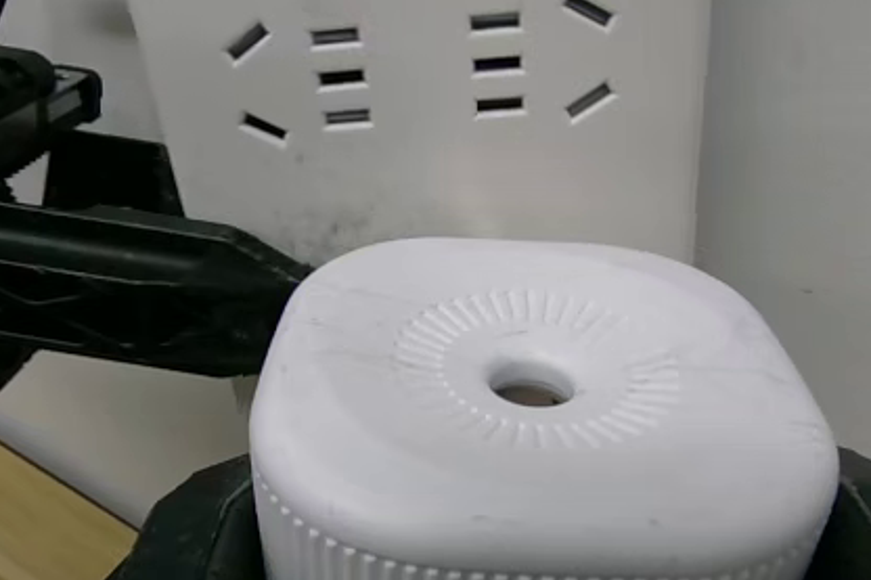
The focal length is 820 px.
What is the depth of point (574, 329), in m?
0.095
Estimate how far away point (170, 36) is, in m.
0.121
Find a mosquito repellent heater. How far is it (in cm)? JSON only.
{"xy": [543, 509], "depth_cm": 6.7}
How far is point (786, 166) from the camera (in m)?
0.159
